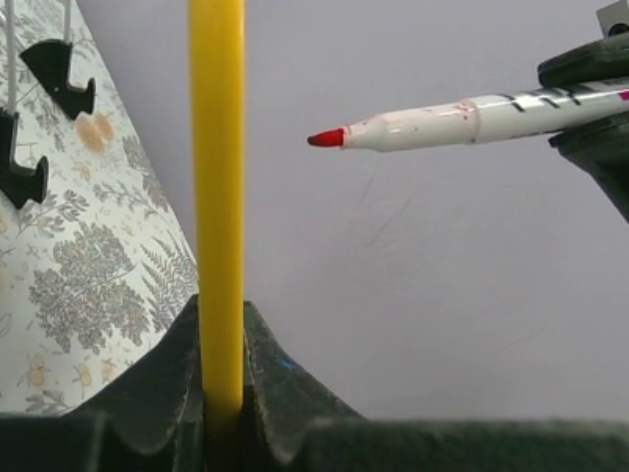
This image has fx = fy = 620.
Point <469, 2> has a depth from the camera of 63.6 centimeters.
The camera sees point <554, 341> at a depth of 66.9 centimeters.
The distance from the camera to point <29, 7> is 53.5 centimeters.
Along the camera's viewing axis, point <496, 381> is 68.4 centimeters out.
Point <483, 283> and point <29, 7> are 52.6 centimeters apart.
From point <554, 341> to point <58, 115> it is 53.6 centimeters.
Looking through the camera, point <483, 283> is about 67.0 centimeters away.
